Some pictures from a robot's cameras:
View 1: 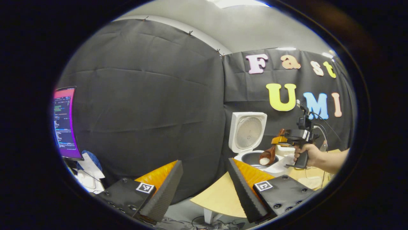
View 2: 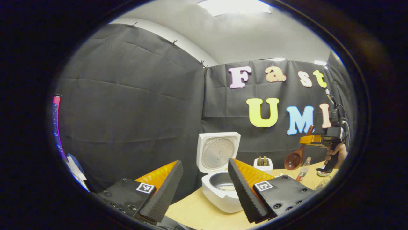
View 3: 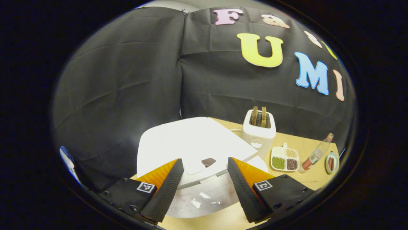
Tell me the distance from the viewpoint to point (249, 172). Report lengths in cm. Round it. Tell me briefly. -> The photo places point (249, 172) at a depth of 10 centimeters.
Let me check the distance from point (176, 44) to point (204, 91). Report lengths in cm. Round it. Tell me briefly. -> Going straight from point (176, 44) to point (204, 91) covers 58 centimeters.
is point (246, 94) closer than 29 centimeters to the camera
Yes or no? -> No
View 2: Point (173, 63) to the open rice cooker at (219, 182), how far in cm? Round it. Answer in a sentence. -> The estimated distance from the open rice cooker at (219, 182) to point (173, 63) is 122 centimeters.
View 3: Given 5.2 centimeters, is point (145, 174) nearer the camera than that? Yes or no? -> No
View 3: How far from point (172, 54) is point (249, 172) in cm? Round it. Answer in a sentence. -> In the real scene, point (249, 172) and point (172, 54) are separated by 98 centimeters, point to point.
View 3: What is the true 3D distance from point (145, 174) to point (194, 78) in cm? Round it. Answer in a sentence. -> Measured point to point, point (145, 174) and point (194, 78) are 81 centimeters apart.
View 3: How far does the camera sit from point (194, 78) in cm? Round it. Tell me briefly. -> The camera depth at point (194, 78) is 78 centimeters.
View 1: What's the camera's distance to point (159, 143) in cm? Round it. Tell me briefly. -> The photo places point (159, 143) at a depth of 63 centimeters.
